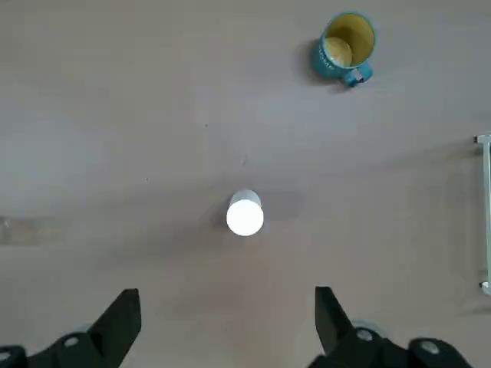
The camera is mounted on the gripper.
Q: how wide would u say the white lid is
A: 57 mm
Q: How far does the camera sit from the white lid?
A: 457 mm
